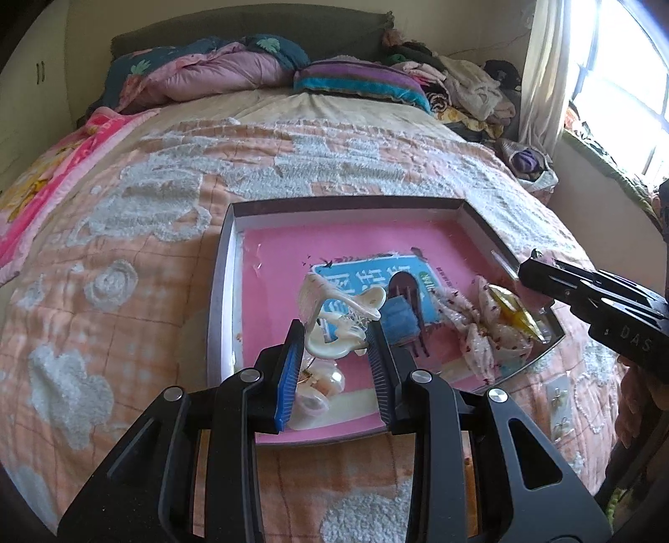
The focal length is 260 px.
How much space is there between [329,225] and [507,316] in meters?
0.211

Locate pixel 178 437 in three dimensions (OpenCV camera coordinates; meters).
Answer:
(-0.042, 0.047, 0.049)

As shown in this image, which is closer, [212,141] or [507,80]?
[212,141]

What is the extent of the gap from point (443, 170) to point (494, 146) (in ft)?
4.044

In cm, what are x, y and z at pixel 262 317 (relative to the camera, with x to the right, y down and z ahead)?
(-5.8, 4.3, 20.4)

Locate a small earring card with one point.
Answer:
(558, 401)

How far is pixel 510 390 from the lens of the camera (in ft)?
0.567

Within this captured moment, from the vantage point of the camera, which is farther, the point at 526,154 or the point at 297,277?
the point at 526,154

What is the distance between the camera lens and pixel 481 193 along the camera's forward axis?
0.433 meters

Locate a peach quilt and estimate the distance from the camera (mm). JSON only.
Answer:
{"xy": [138, 259], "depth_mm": 222}

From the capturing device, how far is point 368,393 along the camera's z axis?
6.61 inches

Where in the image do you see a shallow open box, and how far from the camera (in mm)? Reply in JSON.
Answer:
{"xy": [223, 267], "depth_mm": 204}

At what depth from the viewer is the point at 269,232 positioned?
0.894ft

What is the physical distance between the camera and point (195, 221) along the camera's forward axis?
27.4 centimetres

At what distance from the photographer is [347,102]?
2.697 ft

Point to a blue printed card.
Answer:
[368, 280]

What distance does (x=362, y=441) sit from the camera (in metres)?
0.144

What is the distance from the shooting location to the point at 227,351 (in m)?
0.171

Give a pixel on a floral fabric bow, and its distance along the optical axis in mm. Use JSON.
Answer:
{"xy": [481, 334], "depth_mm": 180}

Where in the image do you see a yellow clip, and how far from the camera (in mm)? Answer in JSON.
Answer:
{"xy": [514, 313], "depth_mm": 190}

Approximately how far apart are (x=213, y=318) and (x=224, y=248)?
7.6cm

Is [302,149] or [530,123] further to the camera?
[530,123]

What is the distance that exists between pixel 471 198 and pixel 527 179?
1145 mm
